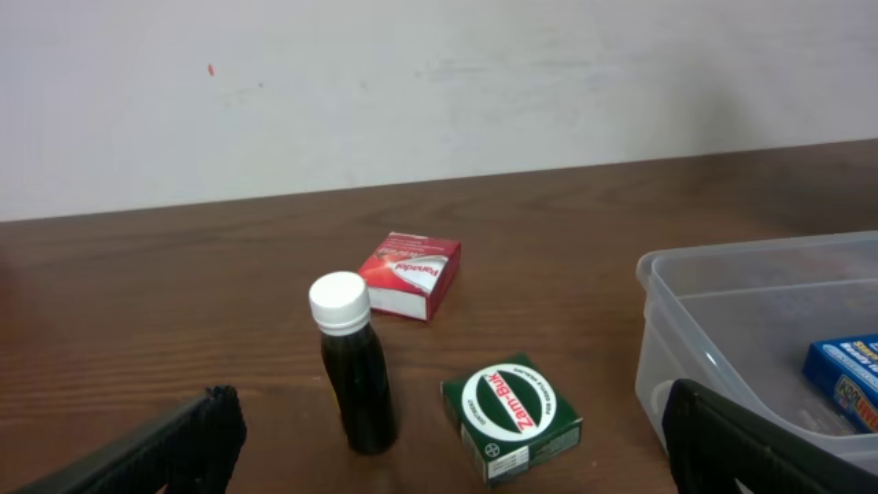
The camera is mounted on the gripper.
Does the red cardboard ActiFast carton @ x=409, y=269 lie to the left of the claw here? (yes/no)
yes

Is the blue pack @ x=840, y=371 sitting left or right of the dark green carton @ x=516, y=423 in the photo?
right

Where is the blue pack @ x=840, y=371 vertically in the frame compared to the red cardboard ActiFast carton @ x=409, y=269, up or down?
down

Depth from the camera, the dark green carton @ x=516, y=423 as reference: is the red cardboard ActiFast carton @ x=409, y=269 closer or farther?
farther

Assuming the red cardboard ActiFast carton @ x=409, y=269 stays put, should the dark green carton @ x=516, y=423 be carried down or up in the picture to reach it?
up

